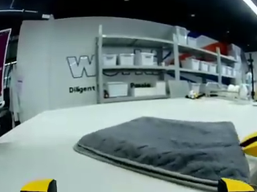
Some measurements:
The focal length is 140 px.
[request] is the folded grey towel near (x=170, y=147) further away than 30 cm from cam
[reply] nope
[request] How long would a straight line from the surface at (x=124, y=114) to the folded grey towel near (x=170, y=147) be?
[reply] around 44.3 cm
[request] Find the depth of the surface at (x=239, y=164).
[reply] around 15.0 cm
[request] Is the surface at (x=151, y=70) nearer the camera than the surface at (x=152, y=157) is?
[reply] nope
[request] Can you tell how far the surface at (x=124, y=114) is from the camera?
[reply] around 68.5 cm
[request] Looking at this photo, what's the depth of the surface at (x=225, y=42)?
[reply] around 413.0 cm
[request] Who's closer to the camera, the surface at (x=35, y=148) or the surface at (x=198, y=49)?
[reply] the surface at (x=35, y=148)
